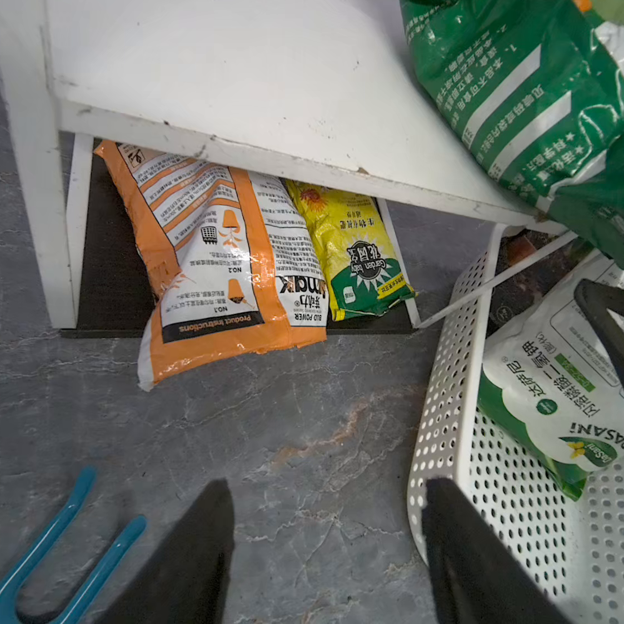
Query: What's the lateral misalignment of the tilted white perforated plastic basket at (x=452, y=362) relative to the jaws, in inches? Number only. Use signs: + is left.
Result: -4.3
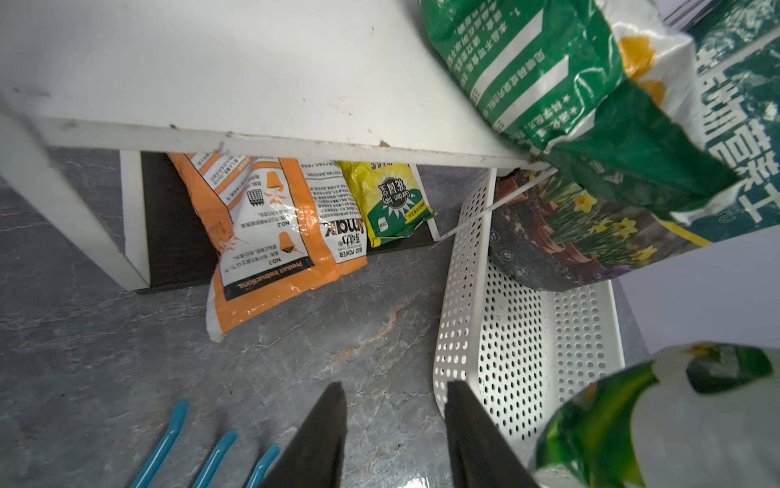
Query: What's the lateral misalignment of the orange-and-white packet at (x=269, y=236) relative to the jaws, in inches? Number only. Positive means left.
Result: 3.3
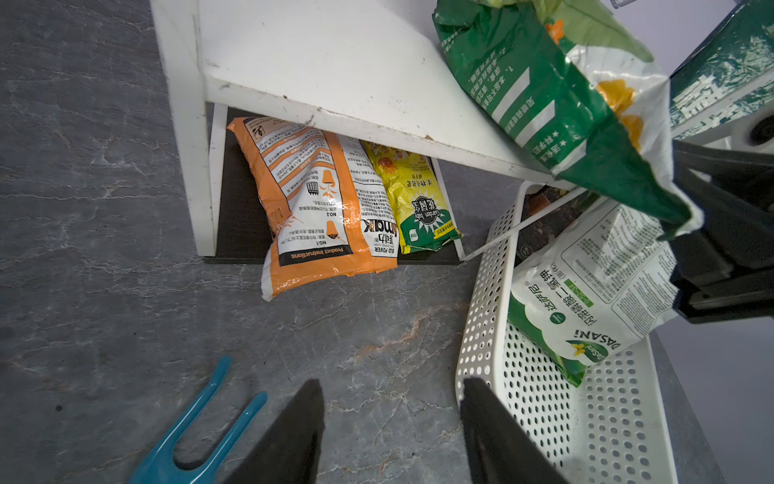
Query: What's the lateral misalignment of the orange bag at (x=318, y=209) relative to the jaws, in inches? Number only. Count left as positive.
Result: 2.3
